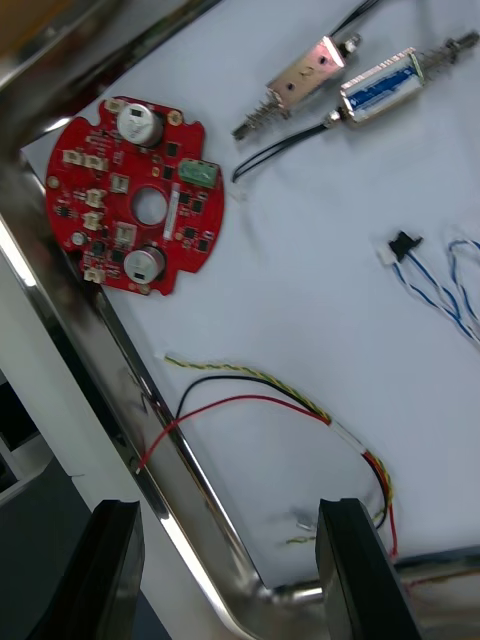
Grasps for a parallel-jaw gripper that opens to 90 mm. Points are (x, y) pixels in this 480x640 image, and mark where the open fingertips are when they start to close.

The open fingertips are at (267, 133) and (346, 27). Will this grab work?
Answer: Yes

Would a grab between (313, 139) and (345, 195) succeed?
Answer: No

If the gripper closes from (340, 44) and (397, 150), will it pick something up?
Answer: No

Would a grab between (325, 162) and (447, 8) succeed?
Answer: Yes

